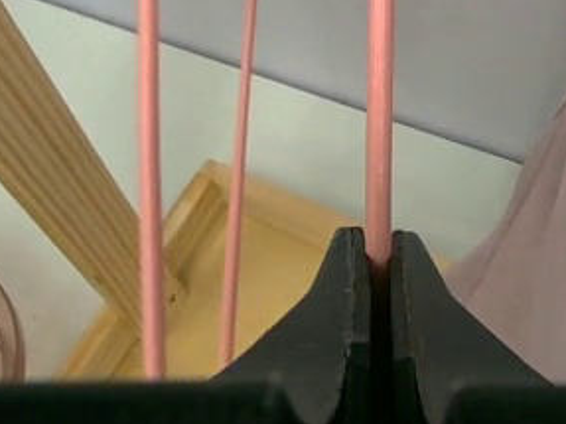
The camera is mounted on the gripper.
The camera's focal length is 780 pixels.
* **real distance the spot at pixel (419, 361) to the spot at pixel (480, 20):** 18.7 inches
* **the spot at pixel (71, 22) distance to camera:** 31.1 inches
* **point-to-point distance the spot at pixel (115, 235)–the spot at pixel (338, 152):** 9.6 inches
